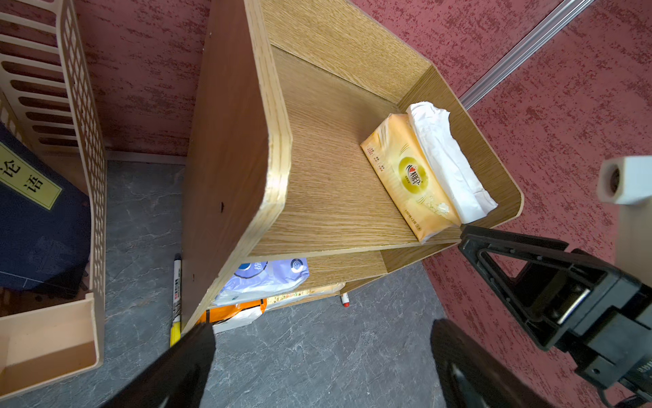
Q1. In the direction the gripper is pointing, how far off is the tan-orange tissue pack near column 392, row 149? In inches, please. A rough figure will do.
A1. 7

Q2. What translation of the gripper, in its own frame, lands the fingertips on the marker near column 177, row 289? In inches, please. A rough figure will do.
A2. left: 9, then down: 8, then forward: 8

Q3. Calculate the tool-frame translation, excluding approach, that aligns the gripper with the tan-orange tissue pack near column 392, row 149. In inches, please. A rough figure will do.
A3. right: 3, then up: 1

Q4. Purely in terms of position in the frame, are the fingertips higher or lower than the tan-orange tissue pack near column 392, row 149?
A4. lower

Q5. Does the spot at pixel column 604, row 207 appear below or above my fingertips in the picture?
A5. above

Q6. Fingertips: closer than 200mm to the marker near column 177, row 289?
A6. no

